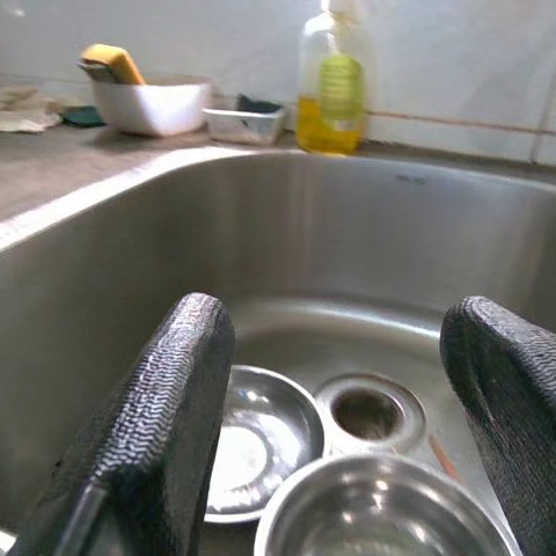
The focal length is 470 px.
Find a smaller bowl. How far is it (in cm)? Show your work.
Pixel: (385, 509)
Opposite edges: (268, 504), (480, 504)
Span in the image = 480 - 268 = 212 px
Physical span ≈ 13.9 cm
Depth = focal length * physical span / span in the image = 470 * 13.9 / 212 = 30.8 cm
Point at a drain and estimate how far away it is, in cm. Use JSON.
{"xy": [365, 411], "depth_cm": 43.9}
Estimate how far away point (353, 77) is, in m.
0.446
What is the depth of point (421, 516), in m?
0.322
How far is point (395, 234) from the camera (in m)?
0.489
